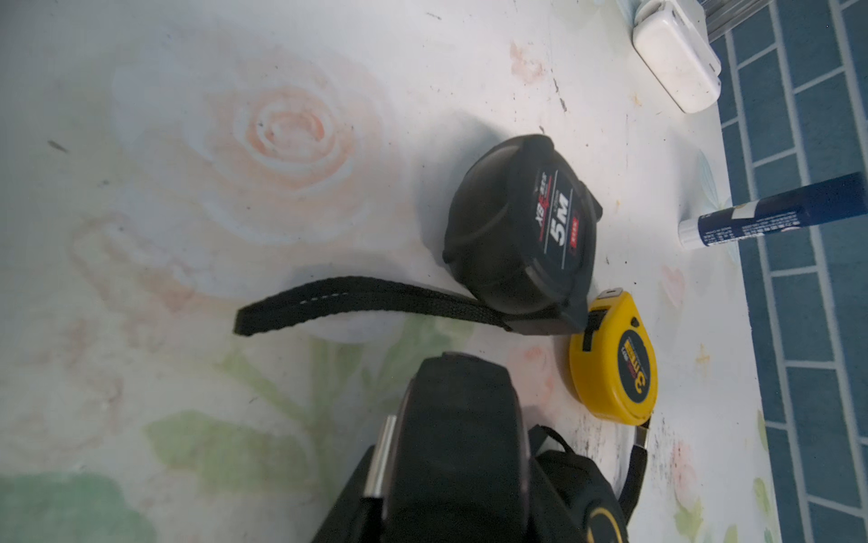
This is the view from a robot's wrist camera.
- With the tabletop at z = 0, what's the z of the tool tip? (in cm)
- 3.2 centimeters
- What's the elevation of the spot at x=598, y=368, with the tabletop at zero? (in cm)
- 2.3 centimeters
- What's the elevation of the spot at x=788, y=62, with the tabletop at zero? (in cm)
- 4.7 centimeters
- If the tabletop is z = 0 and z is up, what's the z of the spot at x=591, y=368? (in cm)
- 2.0 centimeters
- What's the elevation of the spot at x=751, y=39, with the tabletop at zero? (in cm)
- 2.1 centimeters
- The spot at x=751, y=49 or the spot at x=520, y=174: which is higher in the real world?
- the spot at x=520, y=174
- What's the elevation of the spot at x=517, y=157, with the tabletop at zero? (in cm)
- 4.2 centimeters
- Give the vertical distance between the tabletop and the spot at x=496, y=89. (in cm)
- 0.0 centimeters
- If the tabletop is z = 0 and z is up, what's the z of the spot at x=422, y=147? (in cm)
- 0.0 centimeters
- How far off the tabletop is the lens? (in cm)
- 12.0 centimeters
